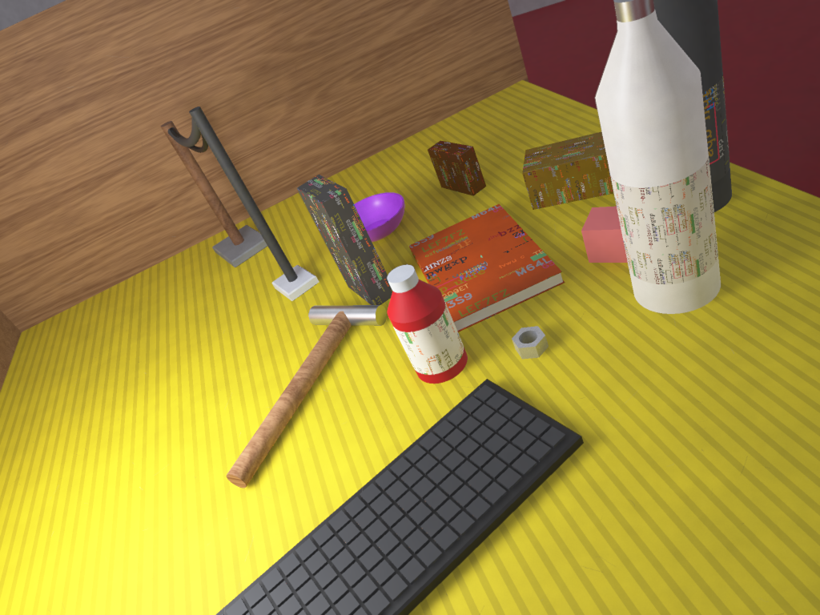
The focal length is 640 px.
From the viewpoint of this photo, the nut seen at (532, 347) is 68.5 centimeters away.
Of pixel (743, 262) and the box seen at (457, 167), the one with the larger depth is the box seen at (457, 167).
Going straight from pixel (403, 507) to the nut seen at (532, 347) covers 22.0 centimeters.
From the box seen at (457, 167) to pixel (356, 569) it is 64.6 centimeters.
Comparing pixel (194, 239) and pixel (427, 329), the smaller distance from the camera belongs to pixel (427, 329).
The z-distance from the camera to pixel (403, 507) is 58.3 centimeters.
